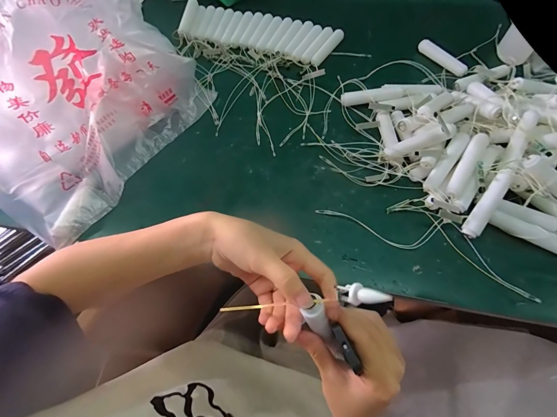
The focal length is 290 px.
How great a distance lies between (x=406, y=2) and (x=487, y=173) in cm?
39.8

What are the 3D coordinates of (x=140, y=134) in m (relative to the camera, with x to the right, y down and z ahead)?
(-0.197, -0.105, 0.415)

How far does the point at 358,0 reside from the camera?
0.553 m

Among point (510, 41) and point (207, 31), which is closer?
point (510, 41)

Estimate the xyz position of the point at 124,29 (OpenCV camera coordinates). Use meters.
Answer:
(-0.240, -0.278, 0.451)

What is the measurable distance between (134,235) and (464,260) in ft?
1.187

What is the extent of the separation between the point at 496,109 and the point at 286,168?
27.3 centimetres

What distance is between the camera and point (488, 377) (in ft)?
1.602

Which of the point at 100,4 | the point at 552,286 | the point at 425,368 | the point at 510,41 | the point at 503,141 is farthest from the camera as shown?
the point at 425,368

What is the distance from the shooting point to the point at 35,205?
14.14 inches

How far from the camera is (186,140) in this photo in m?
0.438

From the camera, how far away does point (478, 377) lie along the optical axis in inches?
20.08

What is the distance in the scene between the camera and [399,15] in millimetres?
534

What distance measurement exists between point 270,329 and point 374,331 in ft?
0.281

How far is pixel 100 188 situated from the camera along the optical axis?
1.329 feet

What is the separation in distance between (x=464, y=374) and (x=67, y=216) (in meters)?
0.710

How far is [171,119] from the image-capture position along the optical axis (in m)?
0.438

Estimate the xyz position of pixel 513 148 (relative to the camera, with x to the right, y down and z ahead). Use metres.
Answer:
(0.286, -0.073, 0.353)

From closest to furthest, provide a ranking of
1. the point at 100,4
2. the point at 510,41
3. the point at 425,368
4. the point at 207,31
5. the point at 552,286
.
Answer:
the point at 552,286
the point at 100,4
the point at 510,41
the point at 207,31
the point at 425,368

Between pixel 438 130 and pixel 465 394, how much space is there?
1.579 feet

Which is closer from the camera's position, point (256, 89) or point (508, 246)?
point (508, 246)

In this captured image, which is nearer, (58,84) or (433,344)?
(58,84)

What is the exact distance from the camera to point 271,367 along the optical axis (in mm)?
502
